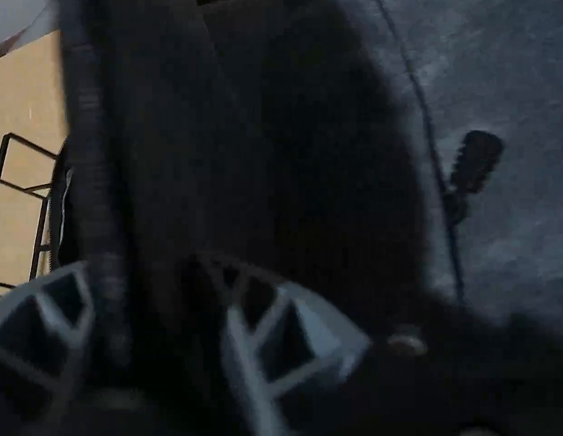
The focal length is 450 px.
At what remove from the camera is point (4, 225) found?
0.484 meters

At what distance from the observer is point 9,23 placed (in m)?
1.915

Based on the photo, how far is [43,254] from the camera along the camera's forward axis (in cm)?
44.5

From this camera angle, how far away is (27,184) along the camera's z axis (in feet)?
1.603

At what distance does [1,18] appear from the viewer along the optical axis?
187.8 cm
